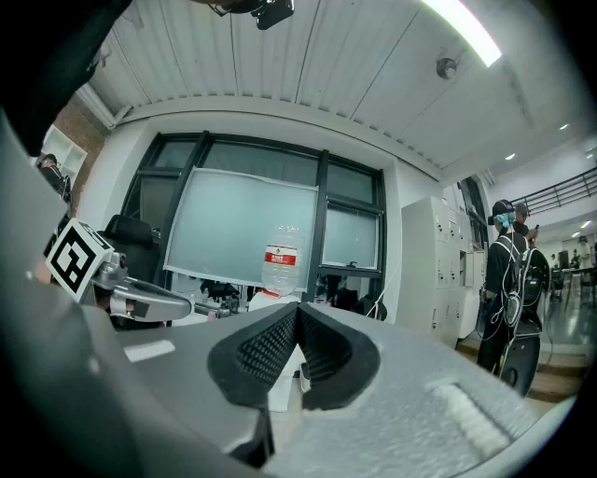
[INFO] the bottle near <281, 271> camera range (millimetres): 765
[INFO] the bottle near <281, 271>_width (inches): 8.2
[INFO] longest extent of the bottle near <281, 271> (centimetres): 39.5
